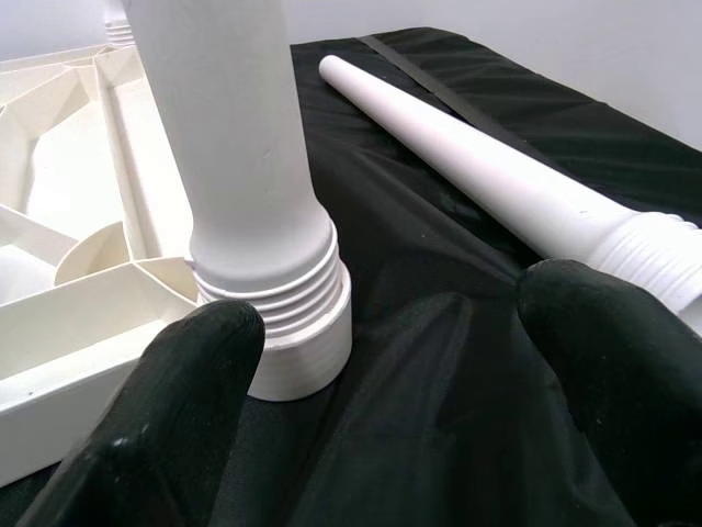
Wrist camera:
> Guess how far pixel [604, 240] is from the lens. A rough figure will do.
roughly 15 cm
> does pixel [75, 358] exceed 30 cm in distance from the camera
no
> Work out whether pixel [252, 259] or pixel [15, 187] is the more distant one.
pixel [15, 187]
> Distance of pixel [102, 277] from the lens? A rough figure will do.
roughly 16 cm
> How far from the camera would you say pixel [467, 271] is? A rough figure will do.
roughly 19 cm
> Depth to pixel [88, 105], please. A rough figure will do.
roughly 38 cm
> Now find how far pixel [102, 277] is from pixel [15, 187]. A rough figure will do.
roughly 14 cm
